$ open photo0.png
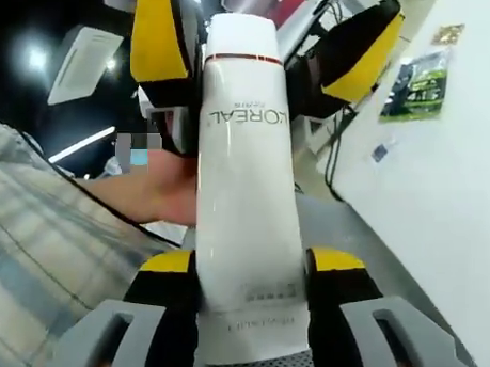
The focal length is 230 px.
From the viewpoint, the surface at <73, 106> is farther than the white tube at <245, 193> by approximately ninety-seven inches.
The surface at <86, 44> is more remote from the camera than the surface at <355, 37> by fifty-eight inches.
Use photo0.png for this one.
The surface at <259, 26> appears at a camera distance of four inches.
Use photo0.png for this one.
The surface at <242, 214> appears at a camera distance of four inches.
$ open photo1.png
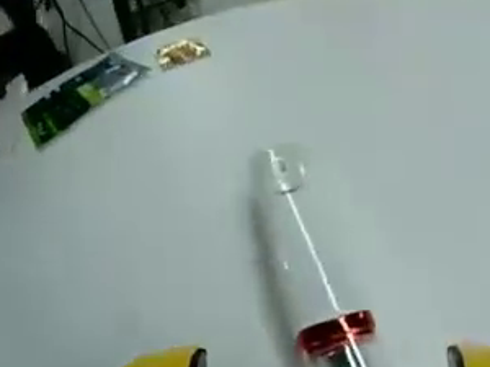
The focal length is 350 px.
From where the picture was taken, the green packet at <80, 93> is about fifteen inches away.
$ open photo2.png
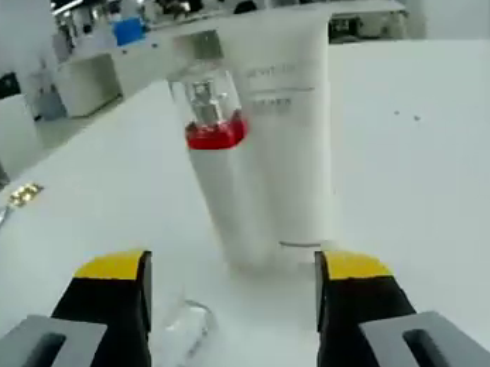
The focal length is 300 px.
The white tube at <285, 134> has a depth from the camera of seven inches.
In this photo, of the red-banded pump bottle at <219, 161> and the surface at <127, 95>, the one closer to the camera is the red-banded pump bottle at <219, 161>.
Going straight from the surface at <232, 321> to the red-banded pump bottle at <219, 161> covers five inches.
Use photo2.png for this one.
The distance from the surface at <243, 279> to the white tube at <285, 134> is five inches.
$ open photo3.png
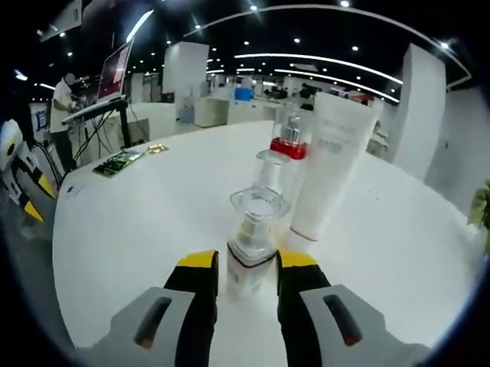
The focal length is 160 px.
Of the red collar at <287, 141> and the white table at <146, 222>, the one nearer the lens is the red collar.
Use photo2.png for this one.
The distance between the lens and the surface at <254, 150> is seven inches.
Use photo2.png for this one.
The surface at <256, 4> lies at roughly one hundred twenty-six inches from the camera.
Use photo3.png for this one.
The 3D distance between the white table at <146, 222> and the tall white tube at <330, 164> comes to ten inches.
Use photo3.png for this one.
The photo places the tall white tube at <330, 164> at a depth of five inches.
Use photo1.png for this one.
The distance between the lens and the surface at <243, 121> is twelve inches.
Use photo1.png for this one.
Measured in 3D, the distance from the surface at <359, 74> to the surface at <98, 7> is sixty inches.
